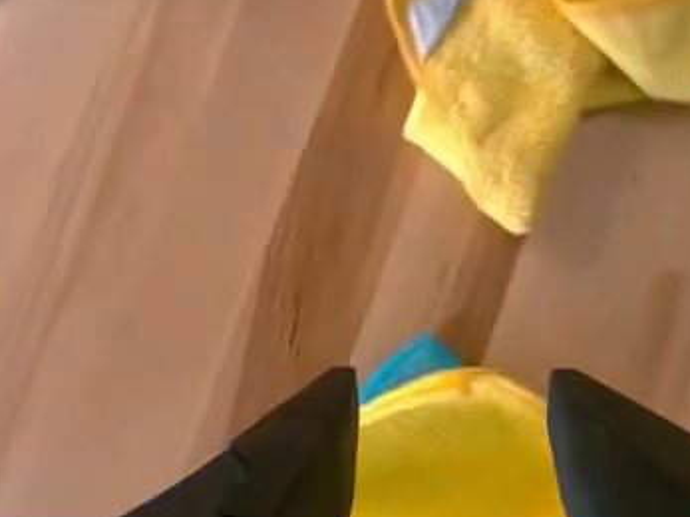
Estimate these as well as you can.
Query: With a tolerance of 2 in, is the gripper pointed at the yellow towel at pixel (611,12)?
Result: No.
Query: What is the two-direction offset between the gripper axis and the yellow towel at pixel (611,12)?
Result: Right: 5.6 cm, up: 6.9 cm.
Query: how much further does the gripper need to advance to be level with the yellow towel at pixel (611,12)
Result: ~12.7 cm.
